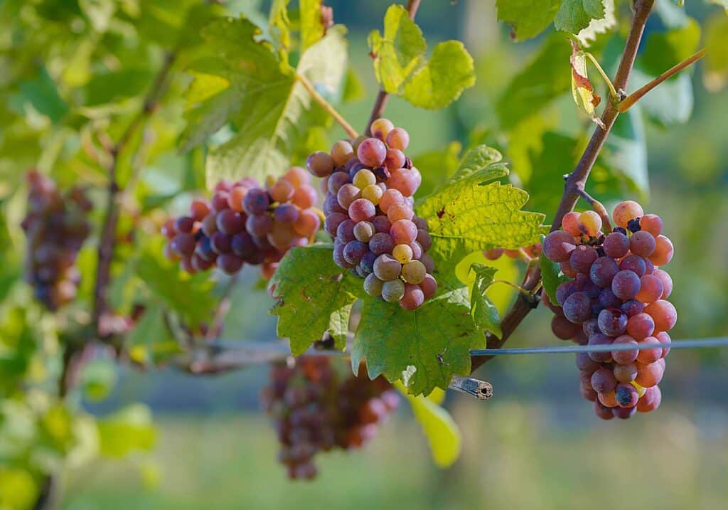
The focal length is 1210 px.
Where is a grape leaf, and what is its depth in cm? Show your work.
Pixel: (257, 98)
Opposite edges: (206, 173), (333, 28)
Size in pixels = √((333 - 206)² + (173 - 28)²) = 193 px
Real size ≈ 11.9 cm
Distance = focal length · real size / size in pixels = 1210 · 11.9 / 193 = 74.6 cm
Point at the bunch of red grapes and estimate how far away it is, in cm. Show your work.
Pixel: (615, 305)
Opposite edges: (615, 207), (626, 417)
Size in pixels = √((626 - 615)² + (417 - 207)²) = 210 px
Real size ≈ 10.3 cm
Distance = focal length · real size / size in pixels = 1210 · 10.3 / 210 = 59.3 cm
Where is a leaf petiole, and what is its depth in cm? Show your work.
Pixel: (327, 106)
Opposite edges: (296, 73), (356, 137)
Size in pixels = √((356 - 296)² + (137 - 73)²) = 88 px
Real size ≈ 5.2 cm
Distance = focal length · real size / size in pixels = 1210 · 5.2 / 88 = 71.5 cm
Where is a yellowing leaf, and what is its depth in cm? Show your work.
Pixel: (436, 427)
Opposite edges: (400, 384), (453, 462)
Size in pixels = √((453 - 400)² + (462 - 384)²) = 94 px
Real size ≈ 6.7 cm
Distance = focal length · real size / size in pixels = 1210 · 6.7 / 94 = 86.2 cm
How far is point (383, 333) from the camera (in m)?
0.63
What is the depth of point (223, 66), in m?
0.74
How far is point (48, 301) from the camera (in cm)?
102.8
